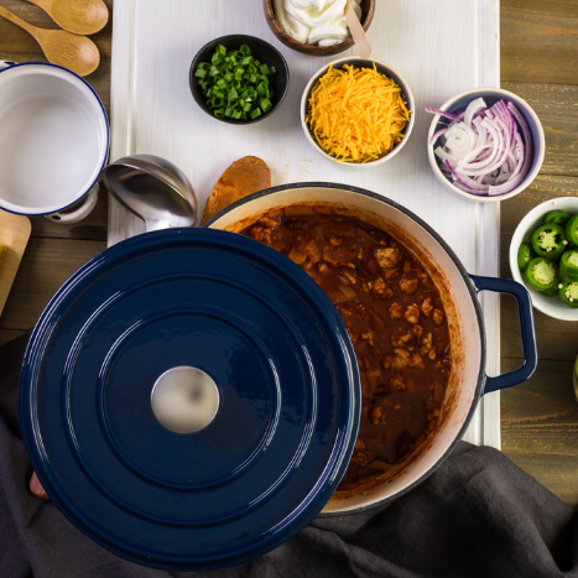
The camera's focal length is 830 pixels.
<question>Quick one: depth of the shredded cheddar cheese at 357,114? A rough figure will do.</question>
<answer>69 centimeters</answer>
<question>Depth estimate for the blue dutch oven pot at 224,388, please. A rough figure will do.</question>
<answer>54 centimeters</answer>
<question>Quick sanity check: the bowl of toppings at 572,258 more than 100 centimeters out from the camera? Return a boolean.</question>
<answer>false</answer>
